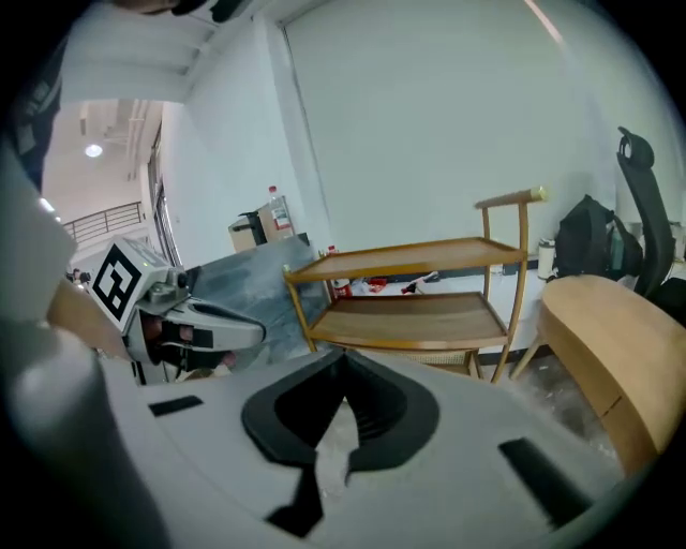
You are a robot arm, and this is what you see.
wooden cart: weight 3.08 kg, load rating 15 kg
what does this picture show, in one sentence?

a gripper's-eye view of a white-walled room with an empty-looking wooden cart in the middle and someone holding a similar device on the left.

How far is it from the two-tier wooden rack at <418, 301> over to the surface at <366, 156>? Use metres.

approx 0.713 m

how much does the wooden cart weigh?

3.08 kg

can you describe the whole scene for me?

it's a wide fisheye view of a bright room with white walls, with a black and white gripper in the foreground. a wooden cart with two shelves stands in the middle, with a curved wooden piece of furniture and a black backpack on the right. on the left, a hand holds another gripper-like device, and there's a bottle and a cardboard box behind it.

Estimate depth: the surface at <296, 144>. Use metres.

The surface at <296, 144> sits about 0.674 m away.

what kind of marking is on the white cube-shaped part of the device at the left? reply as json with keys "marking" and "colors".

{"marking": "square fiducial-style code", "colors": ["black", "white"]}

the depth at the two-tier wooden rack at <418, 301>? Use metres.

Around 0.620 m.

